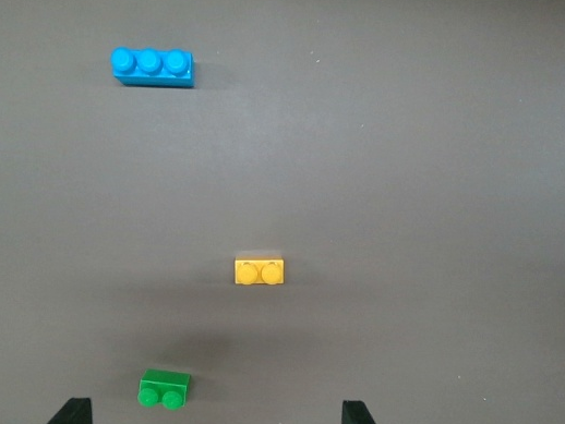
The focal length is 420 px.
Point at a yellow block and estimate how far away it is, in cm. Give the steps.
Location: (253, 271)
Edges: (236, 270), (283, 270)
Apparent span = 283 - 236 = 47 px
True span ≈ 5.9 cm
Distance = focal length * true span / apparent span = 420 * 5.9 / 47 = 52.7 cm
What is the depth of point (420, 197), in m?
0.570
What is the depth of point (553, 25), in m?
0.541
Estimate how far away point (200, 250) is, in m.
0.575
